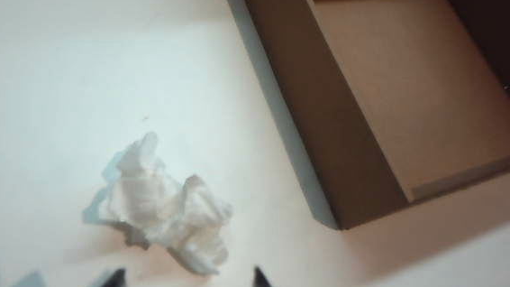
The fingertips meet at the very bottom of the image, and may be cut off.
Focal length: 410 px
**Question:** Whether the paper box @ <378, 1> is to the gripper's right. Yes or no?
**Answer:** Yes.

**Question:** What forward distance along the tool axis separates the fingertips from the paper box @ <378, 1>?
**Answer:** Approximately 28.1 centimeters.

